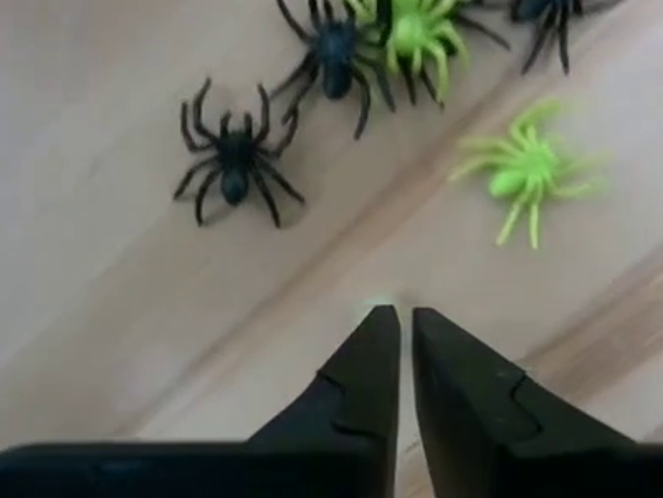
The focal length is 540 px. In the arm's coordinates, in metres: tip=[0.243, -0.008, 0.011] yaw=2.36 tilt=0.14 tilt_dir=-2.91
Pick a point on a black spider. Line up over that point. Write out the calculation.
Black spider: pixel (240, 162)
Where the gripper would land: (393, 297)
Offset right in the image ≈ -0.034 m
Offset up in the image ≈ 0.033 m
Image right, in the arm's axes = (cos(yaw), sin(yaw)) = (cos(2.36), sin(2.36)) = (-0.710, 0.704)
Image up, in the arm's axes = (-sin(yaw), cos(yaw)) = (-0.704, -0.710)
Move = offset right × image right + offset up × image up = -0.034 × (-0.710, 0.704) + 0.033 × (-0.704, -0.710) = (0.001, -0.047) m
Goal = tip + move = (0.243, -0.008) + (0.001, -0.047) = (0.244, -0.055) m
Length of the move = √(0.001² + (-0.047)²) = 0.047 m
Lined up already (within 0.02 m)? 0.047 ≥ 0.02, so no
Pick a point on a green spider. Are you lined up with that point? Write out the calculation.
Green spider: pixel (529, 166)
Where the gripper would land: (393, 297)
Offset right in the image ≈ 0.031 m
Offset up in the image ≈ 0.031 m
Image right, in the arm's axes = (cos(yaw), sin(yaw)) = (cos(2.36), sin(2.36)) = (-0.710, 0.704)
Image up, in the arm's axes = (-sin(yaw), cos(yaw)) = (-0.704, -0.710)
Move = offset right × image right + offset up × image up = 0.031 × (-0.710, 0.704) + 0.031 × (-0.704, -0.710) = (-0.044, 0.000) m
Goal = tip + move = (0.243, -0.008) + (-0.044, 0.000) = (0.199, -0.008) m
Length of the move = √((-0.044)² + 0.000²) = 0.044 m
Lined up (within 0.02 m)? 0.044 ≥ 0.02, so no
